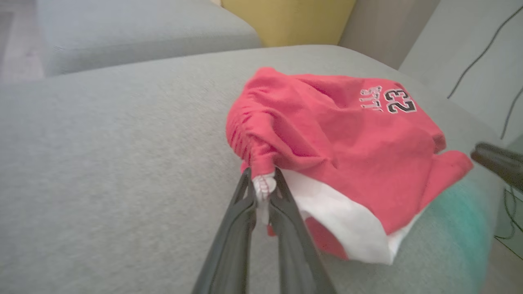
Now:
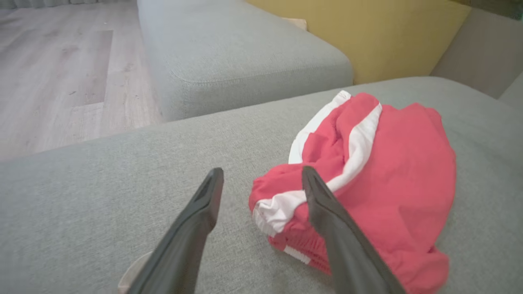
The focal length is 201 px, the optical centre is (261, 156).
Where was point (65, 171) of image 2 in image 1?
out of view
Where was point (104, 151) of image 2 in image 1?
out of view
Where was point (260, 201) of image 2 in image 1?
moved
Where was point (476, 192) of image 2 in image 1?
hidden
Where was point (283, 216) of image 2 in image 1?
moved
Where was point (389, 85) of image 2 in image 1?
[275, 47]
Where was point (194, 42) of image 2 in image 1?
[78, 9]
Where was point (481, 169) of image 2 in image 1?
hidden
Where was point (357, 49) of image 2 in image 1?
[264, 21]
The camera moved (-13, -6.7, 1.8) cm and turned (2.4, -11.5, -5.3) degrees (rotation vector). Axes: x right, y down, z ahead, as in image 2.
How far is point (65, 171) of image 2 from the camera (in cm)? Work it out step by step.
Same point in image 1: out of view, so can't triangulate
Estimated depth: about 20.2 cm
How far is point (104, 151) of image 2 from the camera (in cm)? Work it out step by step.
Same point in image 1: out of view, so can't triangulate
Estimated depth: about 22.8 cm
